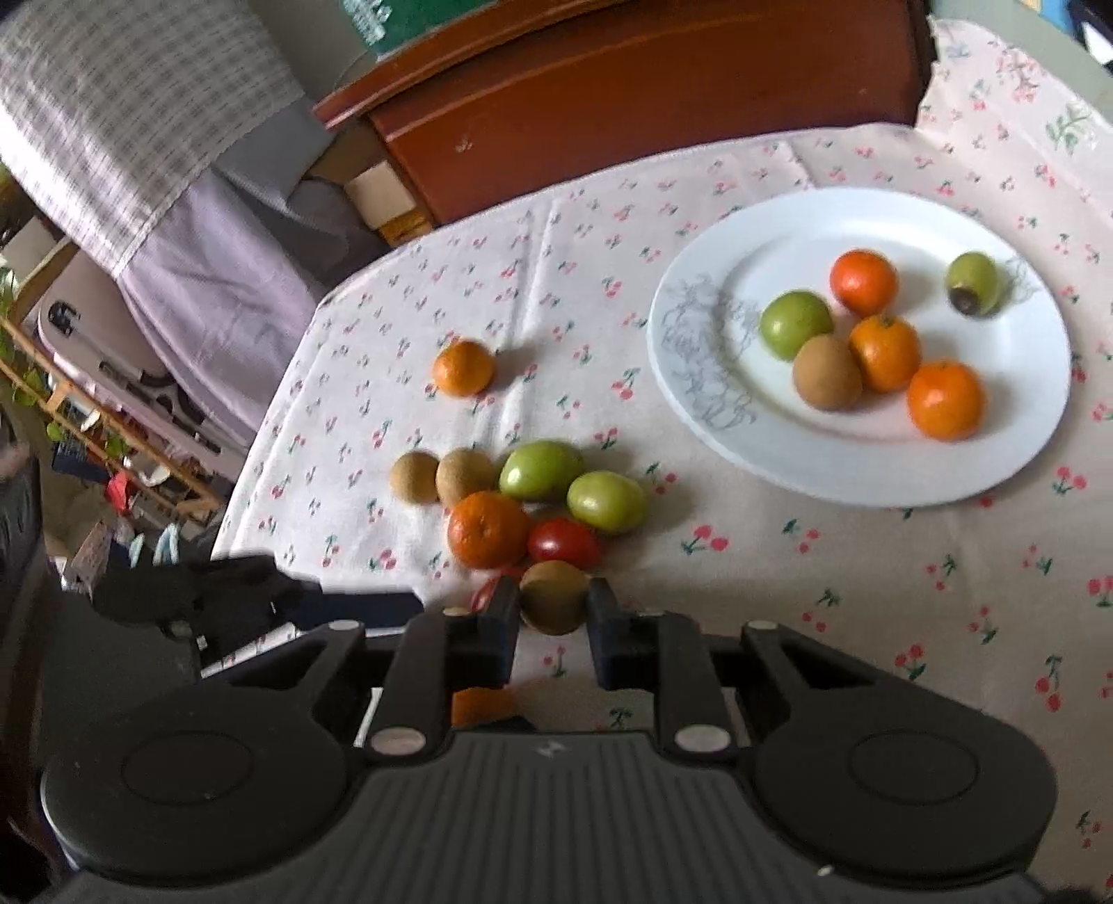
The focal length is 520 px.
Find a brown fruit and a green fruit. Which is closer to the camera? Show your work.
Brown fruit: pixel (415, 472), depth ≈ 23.8 cm
Green fruit: pixel (798, 315), depth ≈ 18.5 cm
Compare the depths: 18.5 < 23.8
Answer: green fruit
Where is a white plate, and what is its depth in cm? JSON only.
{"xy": [716, 371], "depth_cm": 21.0}
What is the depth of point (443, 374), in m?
0.27
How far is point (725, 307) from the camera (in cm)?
23.4
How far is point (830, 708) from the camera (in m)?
0.06
